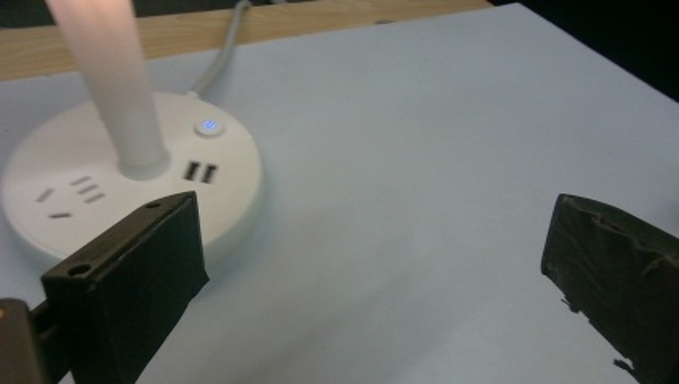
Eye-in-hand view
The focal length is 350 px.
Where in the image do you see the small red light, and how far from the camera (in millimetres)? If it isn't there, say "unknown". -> unknown
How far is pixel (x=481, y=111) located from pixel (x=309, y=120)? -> 167 millimetres
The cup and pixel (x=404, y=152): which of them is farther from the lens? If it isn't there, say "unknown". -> unknown
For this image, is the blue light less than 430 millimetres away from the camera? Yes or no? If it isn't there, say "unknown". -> yes
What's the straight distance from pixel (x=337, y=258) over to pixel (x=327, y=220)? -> 26 millimetres
